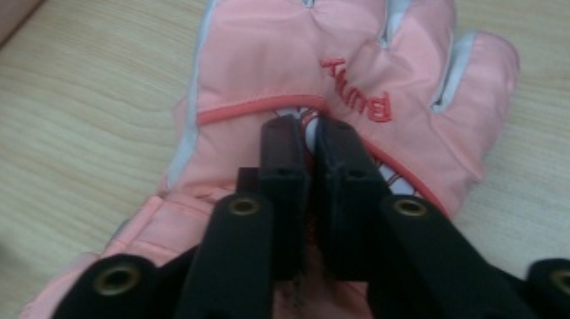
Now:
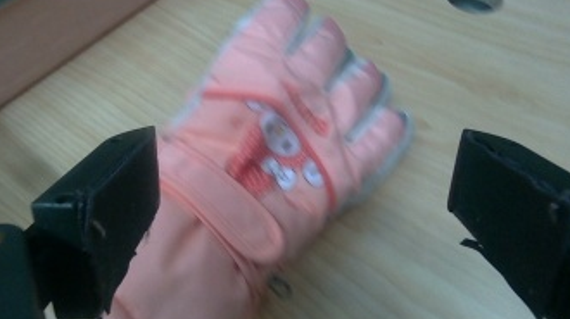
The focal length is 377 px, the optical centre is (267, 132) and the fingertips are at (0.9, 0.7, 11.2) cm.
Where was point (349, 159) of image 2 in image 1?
[451, 134]
